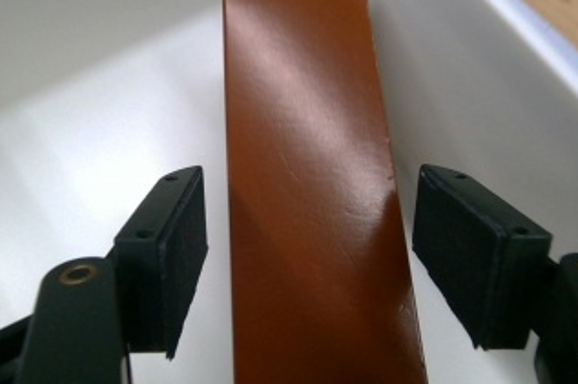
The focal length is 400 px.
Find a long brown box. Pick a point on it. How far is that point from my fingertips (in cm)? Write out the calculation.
Where the fingertips would meet: pixel (307, 189), depth ≈ 11.2 cm
Long brown box: pixel (327, 330), depth ≈ 8.5 cm
Forward = object depth - fingertip depth = 8.5 - 11.2 = -2.7 cm
Right of the fingertips ≈ 0.2 cm
Down from the fingertips ≈ 2.9 cm
Distance = √(forward² + right² + down²) = √((-2.7)² + 0.2² + 2.9²) = 4.0 cm
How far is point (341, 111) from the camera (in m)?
0.099
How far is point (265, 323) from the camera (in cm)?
8.5
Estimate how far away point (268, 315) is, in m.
0.086
